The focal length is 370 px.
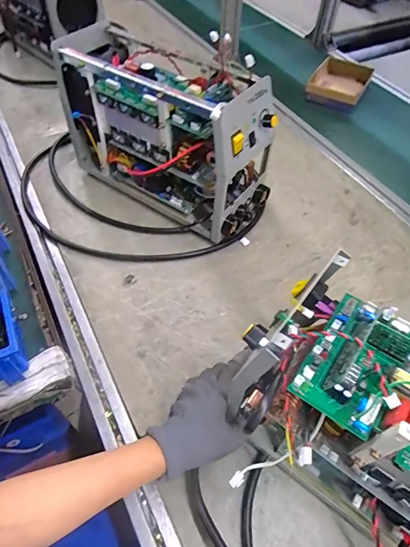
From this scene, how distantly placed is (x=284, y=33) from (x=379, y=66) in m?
0.326

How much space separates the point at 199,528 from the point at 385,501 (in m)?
0.199

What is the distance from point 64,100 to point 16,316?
38.9 cm

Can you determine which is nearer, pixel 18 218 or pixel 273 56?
pixel 18 218

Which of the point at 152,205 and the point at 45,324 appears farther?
the point at 152,205

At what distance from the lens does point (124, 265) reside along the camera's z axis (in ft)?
2.065

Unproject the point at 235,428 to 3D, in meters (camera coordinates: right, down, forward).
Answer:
(0.034, 0.173, 0.412)

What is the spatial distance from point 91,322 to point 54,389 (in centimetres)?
11.4

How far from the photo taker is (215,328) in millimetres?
568

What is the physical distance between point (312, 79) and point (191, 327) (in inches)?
30.14

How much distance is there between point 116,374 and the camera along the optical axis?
0.514m

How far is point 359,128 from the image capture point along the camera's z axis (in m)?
0.946

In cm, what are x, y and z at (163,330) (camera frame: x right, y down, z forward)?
(-6.3, 8.7, 55.9)

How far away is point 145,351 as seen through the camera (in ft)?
1.765

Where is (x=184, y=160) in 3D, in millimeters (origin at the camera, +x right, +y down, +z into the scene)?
(-34, -184, 608)

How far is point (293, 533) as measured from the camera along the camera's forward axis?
41.3cm

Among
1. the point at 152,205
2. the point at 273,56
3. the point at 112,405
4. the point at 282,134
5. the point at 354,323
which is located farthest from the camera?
the point at 273,56

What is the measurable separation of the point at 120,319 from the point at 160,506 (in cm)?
25.6

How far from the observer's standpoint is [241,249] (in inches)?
26.06

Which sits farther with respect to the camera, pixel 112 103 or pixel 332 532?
pixel 112 103

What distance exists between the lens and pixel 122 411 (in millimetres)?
488

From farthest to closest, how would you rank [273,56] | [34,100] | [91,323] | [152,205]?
[273,56] → [34,100] → [152,205] → [91,323]

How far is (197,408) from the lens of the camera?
413mm
